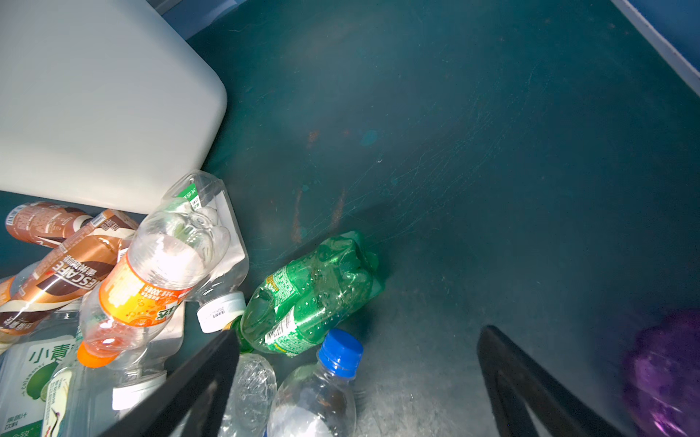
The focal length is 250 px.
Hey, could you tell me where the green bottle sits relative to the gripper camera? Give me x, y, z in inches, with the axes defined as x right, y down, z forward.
(-0.8, 2.3, 7.2)
